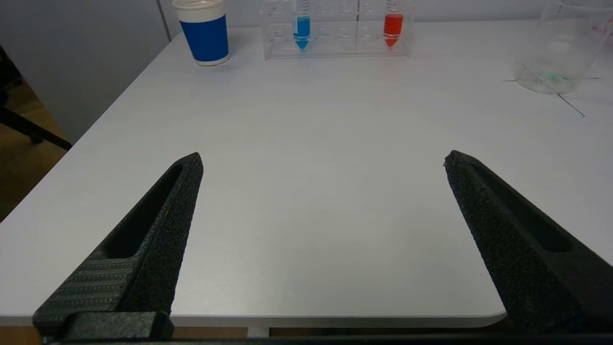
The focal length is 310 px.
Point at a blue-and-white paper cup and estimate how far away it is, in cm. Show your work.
Pixel: (205, 48)
Endpoints: (184, 33), (226, 29)
Apparent size = sqrt((226 - 184)^2 + (33 - 29)^2) = 42 px
Real size ≈ 6.4 cm
Depth = focal length * real size / apparent size = 310 * 6.4 / 42 = 47.2 cm
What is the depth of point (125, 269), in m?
0.070
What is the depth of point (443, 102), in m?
0.391
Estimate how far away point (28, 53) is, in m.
0.772
